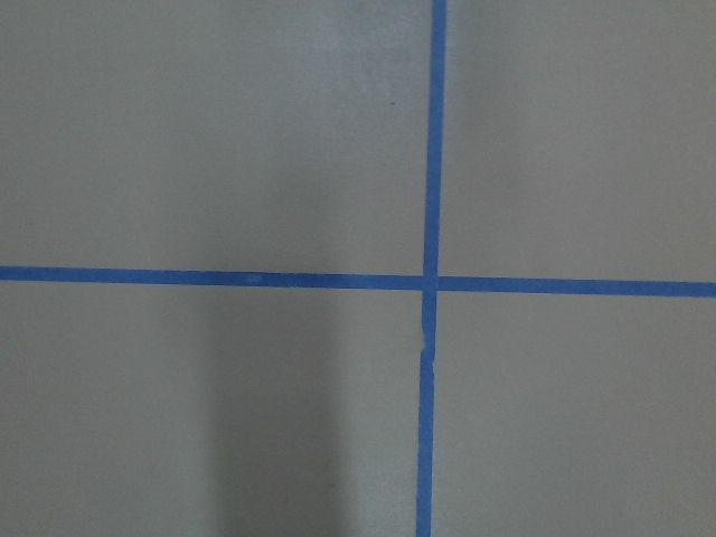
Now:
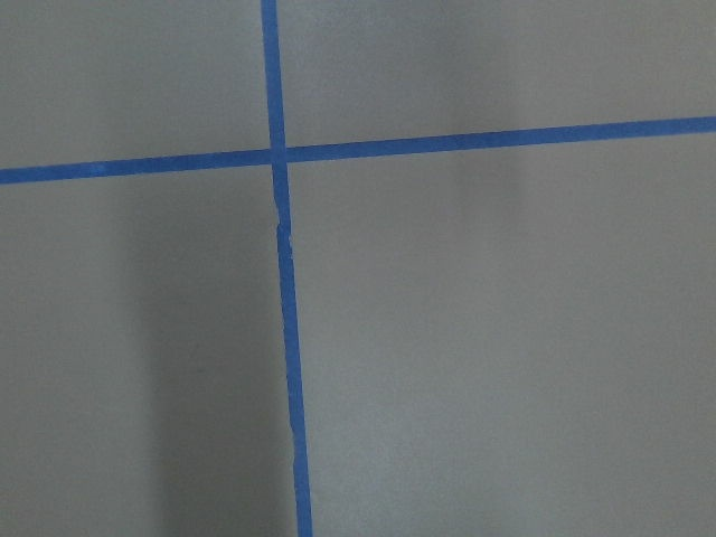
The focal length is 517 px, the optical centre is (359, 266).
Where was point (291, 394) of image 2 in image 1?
[418, 517]
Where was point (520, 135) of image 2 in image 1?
[665, 286]
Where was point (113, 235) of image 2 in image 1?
[261, 343]
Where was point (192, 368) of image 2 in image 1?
[323, 481]
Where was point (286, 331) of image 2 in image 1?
[420, 454]
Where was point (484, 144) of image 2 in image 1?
[630, 291]
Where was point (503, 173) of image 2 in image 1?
[646, 321]
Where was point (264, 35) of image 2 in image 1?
[426, 168]
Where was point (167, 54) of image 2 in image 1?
[331, 177]
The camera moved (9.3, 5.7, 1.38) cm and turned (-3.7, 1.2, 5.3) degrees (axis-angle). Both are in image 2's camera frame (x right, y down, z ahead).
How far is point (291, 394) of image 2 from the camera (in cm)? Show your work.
In image 1: (418, 517)
Lens distortion: small
Without the rotation = (418, 517) rotated by (3.7, -1.2, -5.3) degrees = (426, 471)
Parallax in x = 426 − 291 = 135 px
Pixels from centre = 426 − 359 = 67 px
Depth = (focal length × move right − pixels from centre × move ahead) ÷ parallax = (517 × 9.3 − 67 × 1.38) ÷ 135 = (4808.1 − 92.46) ÷ 135 = 4715.64 ÷ 135 = 34.9 cm
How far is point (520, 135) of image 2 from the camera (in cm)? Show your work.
In image 1: (665, 286)
Lens distortion: small
Without the rotation = (665, 286) rotated by (3.7, -1.2, -5.3) degrees = (650, 225)
Parallax in x = 650 − 520 = 130 px
Pixels from centre = 650 − 359 = 291 px
Depth = (focal length × move right − pixels from centre × move ahead) ÷ parallax = (517 × 9.3 − 291 × 1.38) ÷ 130 = (4808.1 − 401.58) ÷ 130 = 4406.52 ÷ 130 = 33.9 cm
